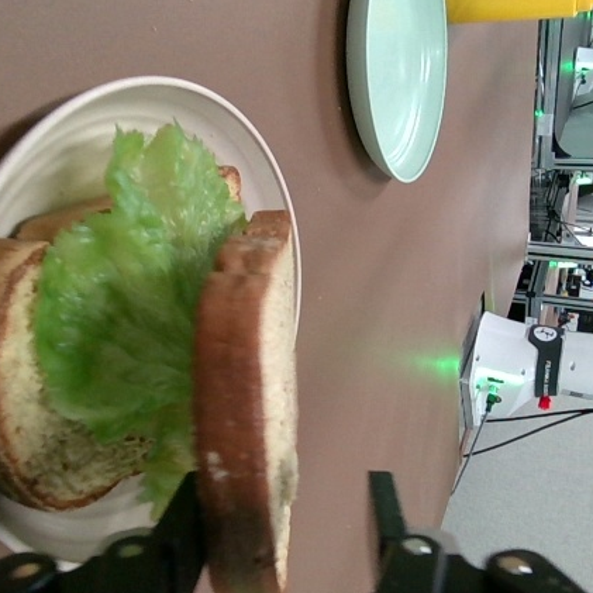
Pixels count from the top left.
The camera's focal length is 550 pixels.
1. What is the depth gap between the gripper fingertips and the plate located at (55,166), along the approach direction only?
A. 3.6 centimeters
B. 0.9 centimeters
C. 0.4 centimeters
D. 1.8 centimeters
A
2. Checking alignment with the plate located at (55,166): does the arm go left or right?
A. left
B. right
A
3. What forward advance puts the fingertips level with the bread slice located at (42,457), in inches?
0.7 inches
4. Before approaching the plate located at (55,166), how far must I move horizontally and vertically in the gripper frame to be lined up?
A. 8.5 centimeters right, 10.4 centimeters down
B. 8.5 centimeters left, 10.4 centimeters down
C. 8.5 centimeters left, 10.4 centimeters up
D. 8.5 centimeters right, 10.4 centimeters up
C
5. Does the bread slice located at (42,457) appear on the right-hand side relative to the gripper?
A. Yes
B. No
B
